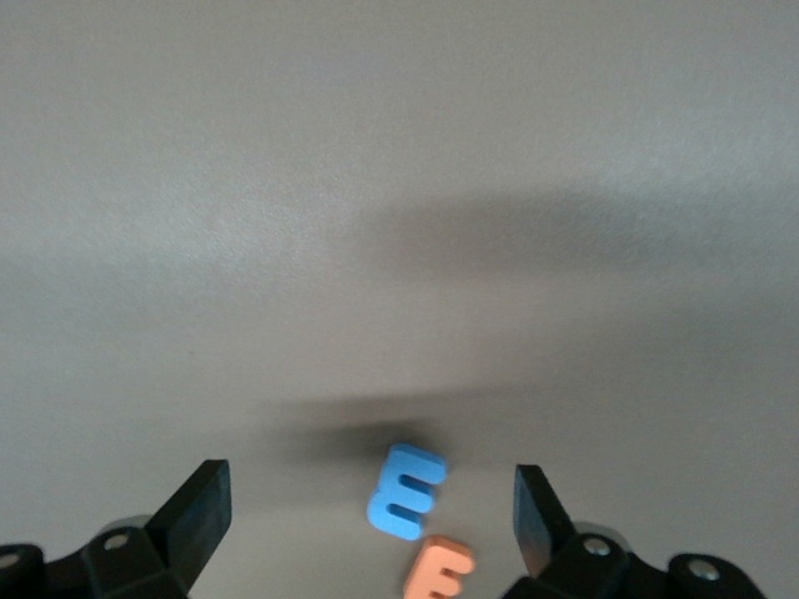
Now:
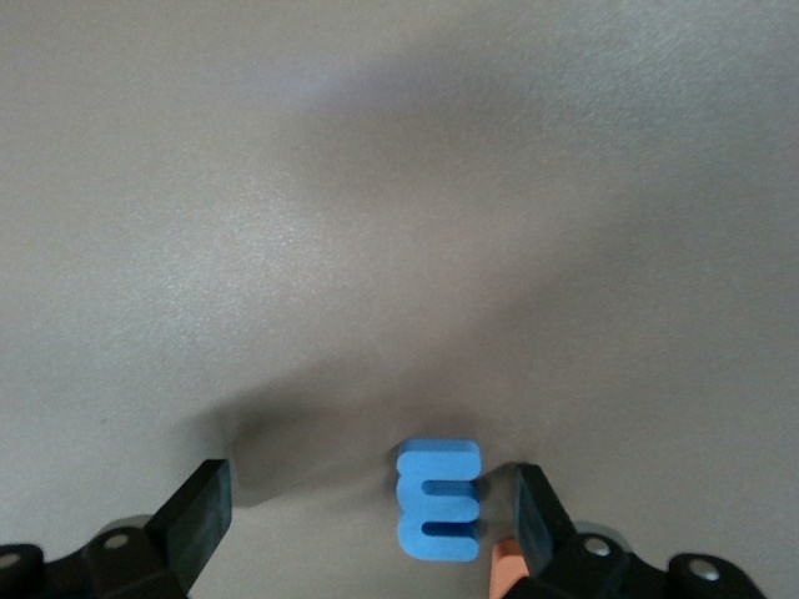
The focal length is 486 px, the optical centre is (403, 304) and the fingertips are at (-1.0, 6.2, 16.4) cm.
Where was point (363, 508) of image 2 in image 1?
[351, 475]
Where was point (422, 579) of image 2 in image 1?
[372, 543]
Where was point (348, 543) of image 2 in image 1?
[329, 499]
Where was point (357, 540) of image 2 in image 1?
[337, 499]
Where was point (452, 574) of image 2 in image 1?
[393, 547]
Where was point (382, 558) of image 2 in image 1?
[350, 518]
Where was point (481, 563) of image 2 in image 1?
[414, 546]
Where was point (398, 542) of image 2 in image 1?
[366, 510]
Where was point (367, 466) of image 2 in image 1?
[364, 449]
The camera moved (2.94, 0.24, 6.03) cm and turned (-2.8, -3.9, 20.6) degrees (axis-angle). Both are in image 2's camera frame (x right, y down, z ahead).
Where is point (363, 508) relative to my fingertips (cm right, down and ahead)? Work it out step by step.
In image 1: (351, 475)
Lens distortion: small
Corrected for the turn = (351, 475) rotated by (2.8, 3.9, -20.6) degrees = (442, 450)
Disparity in x = 442 - 363 = 79 px
Pixels from centre = 442 - 403 = 39 px
Depth = (focal length × move right - pixels from centre × move ahead) / disparity = (486 × 2.94 - 39 × 6.03) / 79 = (1428.84 - 235.17) / 79 = 1193.67 / 79 = 15.1 cm
Right of the camera = (x - centre x) × depth / focal length = (363 - 403) × 15.1 / 486 = -1.2 cm
Down from the camera = (y - centre y) × depth / focal length = (508 - 304) × 15.1 / 486 = 6.3 cm
From the fingertips = (right, down, depth) - fingertips = (-1.2, 6.3, 15.1) - (-1.0, 6.2, 16.4) = (-0.2, 0.1, -1.3) cm
Is that point where the fingertips would close? yes
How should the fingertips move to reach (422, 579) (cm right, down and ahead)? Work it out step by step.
In image 1: (372, 543)
Lens distortion: small
Corrected for the turn = (372, 543) rotated by (2.8, 3.9, -20.6) degrees = (485, 505)
Disparity in y = 505 - 579 = -74 px
Pixels from centre = 505 - 304 = 201 px
Depth = (focal length × move down - pixels from centre × move ahead) / disparity = (486 × 0.24 - 201 × 6.03) / (-74) = (116.64 - 1212.03) / (-74) = -1095.39 / (-74) = 14.8 cm
Right of the camera = (x - centre x) × depth / focal length = (422 - 403) × 14.8 / 486 = 0.6 cm
Down from the camera = (y - centre y) × depth / focal length = (579 - 304) × 14.8 / 486 = 8.4 cm
From the fingertips = (right, down, depth) - fingertips = (0.6, 8.4, 14.8) - (-1.0, 6.2, 16.4) = (1.6, 2.2, -1.6) cm
Is that point where the fingertips would close? no
